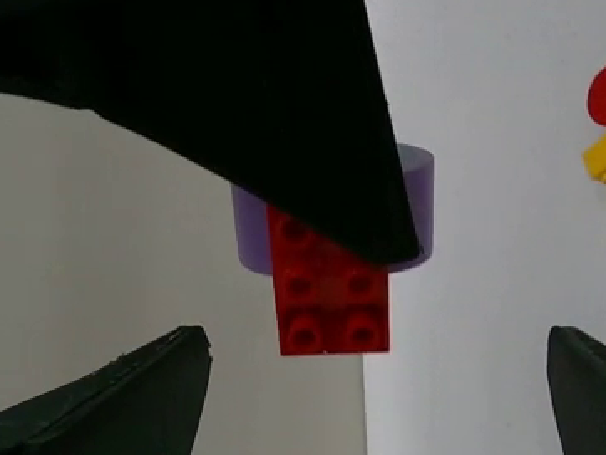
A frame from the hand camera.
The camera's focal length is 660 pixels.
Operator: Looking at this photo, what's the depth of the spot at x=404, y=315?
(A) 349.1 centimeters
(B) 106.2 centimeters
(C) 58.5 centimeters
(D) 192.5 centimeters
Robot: (C)
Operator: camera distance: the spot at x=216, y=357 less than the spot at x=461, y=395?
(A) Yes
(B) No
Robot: (B)
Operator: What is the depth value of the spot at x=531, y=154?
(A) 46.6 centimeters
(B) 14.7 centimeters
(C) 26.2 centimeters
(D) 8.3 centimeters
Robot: (A)
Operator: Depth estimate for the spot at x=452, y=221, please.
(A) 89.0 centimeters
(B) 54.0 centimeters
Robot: (B)
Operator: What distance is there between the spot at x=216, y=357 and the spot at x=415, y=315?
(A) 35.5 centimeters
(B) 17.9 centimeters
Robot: (B)
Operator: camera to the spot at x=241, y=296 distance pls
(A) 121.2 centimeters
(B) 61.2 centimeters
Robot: (B)
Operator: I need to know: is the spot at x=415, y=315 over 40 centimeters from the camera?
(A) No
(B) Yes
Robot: (B)
